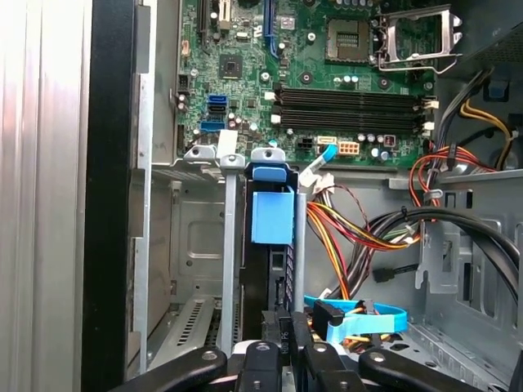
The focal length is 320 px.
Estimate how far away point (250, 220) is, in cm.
16.4
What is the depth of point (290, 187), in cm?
16.6
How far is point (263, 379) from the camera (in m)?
0.093
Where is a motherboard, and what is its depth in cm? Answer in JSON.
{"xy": [282, 73], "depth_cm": 30.1}
